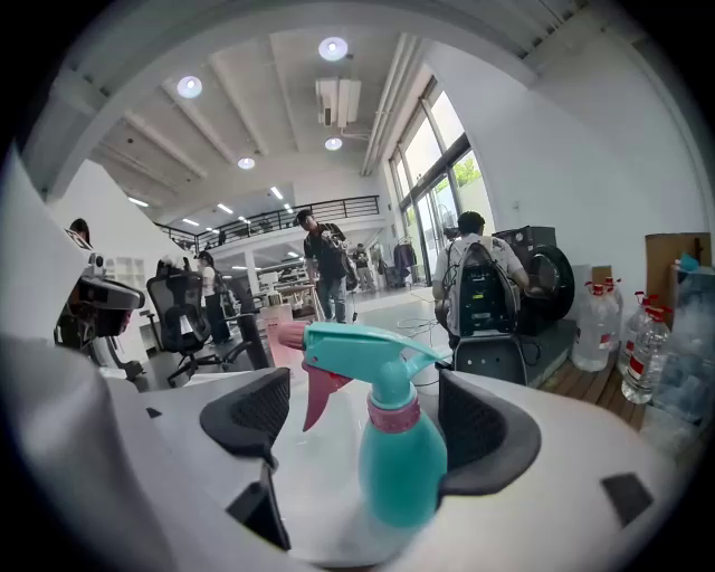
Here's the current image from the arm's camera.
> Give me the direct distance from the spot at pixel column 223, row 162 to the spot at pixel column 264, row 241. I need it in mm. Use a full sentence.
The vector from the spot at pixel column 223, row 162 to the spot at pixel column 264, row 241 has a length of 3725 mm.
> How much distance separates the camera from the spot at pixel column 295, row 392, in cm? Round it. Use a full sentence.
From the lens, the spot at pixel column 295, row 392 is about 33 cm away.
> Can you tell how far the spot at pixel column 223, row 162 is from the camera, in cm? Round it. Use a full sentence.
From where the picture was taken, the spot at pixel column 223, row 162 is about 457 cm away.
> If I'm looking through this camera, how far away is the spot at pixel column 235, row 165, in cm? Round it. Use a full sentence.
Relative to the camera, the spot at pixel column 235, row 165 sits at a depth of 476 cm.
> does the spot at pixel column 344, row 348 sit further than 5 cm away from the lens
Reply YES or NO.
YES
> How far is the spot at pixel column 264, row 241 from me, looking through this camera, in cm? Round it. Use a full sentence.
The estimated depth of the spot at pixel column 264, row 241 from the camera is 585 cm.
